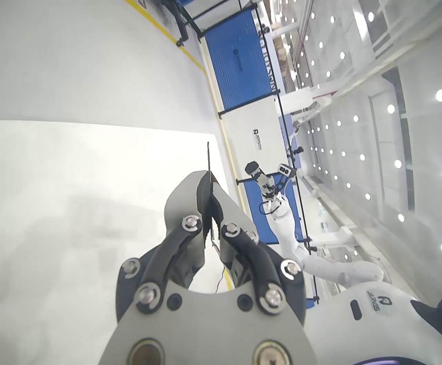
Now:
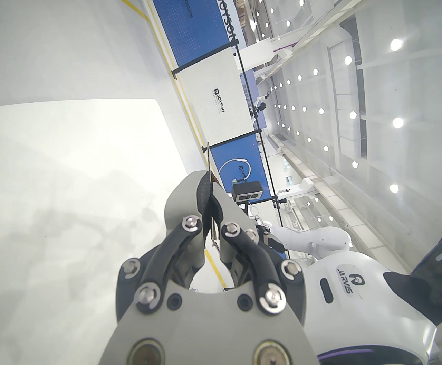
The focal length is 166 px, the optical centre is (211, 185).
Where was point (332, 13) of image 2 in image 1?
[373, 65]
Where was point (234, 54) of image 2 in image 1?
[275, 99]
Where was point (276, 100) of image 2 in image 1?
[312, 143]
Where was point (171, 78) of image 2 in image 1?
[217, 119]
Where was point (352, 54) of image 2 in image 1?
[395, 103]
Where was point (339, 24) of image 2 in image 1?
[381, 75]
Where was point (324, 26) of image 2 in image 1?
[364, 78]
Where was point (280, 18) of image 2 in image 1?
[321, 69]
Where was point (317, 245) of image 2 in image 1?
[350, 278]
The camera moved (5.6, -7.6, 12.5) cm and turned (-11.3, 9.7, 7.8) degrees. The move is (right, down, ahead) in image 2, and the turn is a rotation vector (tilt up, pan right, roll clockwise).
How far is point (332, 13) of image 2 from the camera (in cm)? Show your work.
In image 1: (373, 65)
Lens distortion: too large to triangulate
Depth ≈ 314.8 cm
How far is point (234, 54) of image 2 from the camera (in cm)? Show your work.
In image 1: (275, 99)
Lens distortion: too large to triangulate
Depth ≈ 255.1 cm
